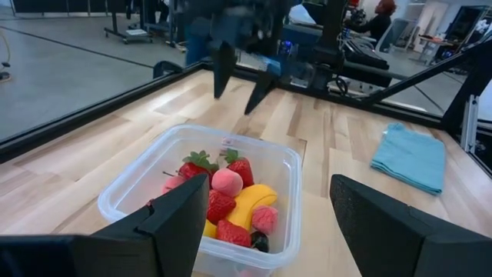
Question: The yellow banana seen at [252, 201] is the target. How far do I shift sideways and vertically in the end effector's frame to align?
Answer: 0.6 centimetres left; 11.6 centimetres down.

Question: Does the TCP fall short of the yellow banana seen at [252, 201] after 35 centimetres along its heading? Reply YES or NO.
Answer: NO.

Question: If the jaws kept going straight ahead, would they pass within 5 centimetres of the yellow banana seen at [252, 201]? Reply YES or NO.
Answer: NO.

